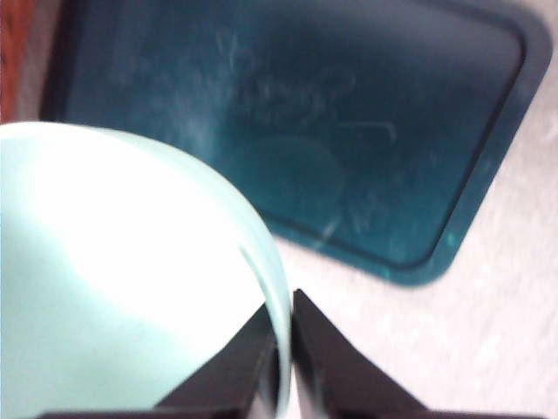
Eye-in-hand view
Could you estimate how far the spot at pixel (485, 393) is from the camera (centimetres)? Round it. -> 24 cm
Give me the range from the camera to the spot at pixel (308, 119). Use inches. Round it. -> 9 in
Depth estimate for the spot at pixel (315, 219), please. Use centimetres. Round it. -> 23 cm
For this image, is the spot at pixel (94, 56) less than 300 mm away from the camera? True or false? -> True
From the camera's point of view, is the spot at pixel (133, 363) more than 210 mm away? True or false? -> False
